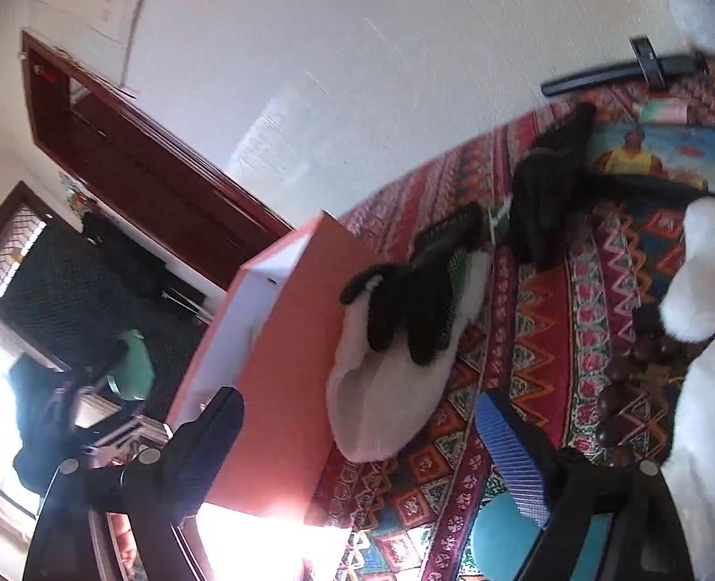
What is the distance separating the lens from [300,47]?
18.76 inches

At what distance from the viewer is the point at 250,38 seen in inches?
18.66

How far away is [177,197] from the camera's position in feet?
5.253

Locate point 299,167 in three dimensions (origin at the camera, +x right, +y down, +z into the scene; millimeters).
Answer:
(-146, -310, 747)

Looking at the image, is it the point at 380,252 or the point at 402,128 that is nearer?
the point at 380,252

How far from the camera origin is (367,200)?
0.659 m

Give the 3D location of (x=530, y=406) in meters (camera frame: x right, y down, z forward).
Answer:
(0.122, 0.080, 0.187)

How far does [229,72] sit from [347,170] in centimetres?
37.9

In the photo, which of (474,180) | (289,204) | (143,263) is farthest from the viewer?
(143,263)

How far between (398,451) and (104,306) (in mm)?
2428

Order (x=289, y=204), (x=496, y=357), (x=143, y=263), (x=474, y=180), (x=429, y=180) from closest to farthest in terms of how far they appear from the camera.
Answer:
(x=496, y=357), (x=474, y=180), (x=429, y=180), (x=289, y=204), (x=143, y=263)

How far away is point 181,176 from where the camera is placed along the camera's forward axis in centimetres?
162.2

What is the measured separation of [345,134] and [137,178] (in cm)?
152.3

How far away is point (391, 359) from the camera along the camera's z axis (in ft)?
0.897

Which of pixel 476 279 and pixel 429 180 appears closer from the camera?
pixel 476 279

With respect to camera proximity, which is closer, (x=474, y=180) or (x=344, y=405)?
(x=344, y=405)

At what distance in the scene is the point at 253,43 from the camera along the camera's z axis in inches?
19.00

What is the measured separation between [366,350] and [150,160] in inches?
75.73

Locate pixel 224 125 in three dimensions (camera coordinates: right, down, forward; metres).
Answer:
(-0.346, -0.433, 0.693)

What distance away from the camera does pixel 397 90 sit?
1.667 ft

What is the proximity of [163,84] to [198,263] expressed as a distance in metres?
1.180

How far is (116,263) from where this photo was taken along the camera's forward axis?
5.198ft

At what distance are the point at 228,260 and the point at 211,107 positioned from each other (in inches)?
48.07
